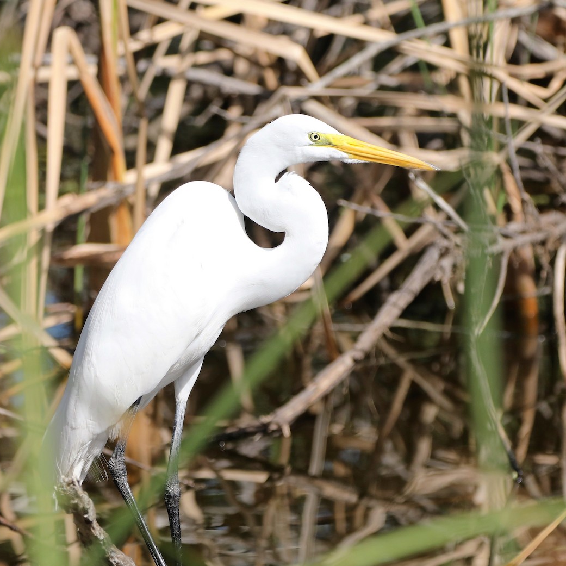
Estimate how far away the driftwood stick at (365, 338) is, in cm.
1486.0
